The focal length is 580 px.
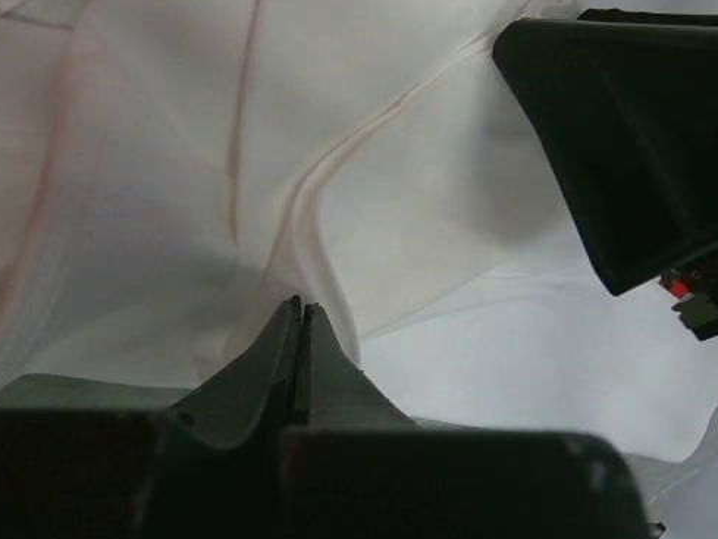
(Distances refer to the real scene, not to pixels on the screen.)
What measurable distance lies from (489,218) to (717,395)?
1.472 ft

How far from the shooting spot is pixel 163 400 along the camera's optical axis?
0.19 meters

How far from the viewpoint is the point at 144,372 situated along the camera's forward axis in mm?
175

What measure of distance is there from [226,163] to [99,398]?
3.25 inches

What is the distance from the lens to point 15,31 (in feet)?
0.36

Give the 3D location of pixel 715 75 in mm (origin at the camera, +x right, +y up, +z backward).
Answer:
(77, 42, -125)

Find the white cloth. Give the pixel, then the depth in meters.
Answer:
[154,110], 0.134 meters

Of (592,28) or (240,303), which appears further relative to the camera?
(240,303)

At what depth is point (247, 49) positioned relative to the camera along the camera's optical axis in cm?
14.0

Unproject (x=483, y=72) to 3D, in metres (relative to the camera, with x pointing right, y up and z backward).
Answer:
(0.039, 0.062, -0.180)

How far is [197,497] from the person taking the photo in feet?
0.15

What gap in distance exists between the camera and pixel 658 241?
0.461 ft

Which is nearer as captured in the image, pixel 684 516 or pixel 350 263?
pixel 350 263

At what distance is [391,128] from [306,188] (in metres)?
0.03

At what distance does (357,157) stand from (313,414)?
0.11 m

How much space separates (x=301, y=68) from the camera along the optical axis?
0.485ft

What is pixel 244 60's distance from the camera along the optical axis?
141 millimetres
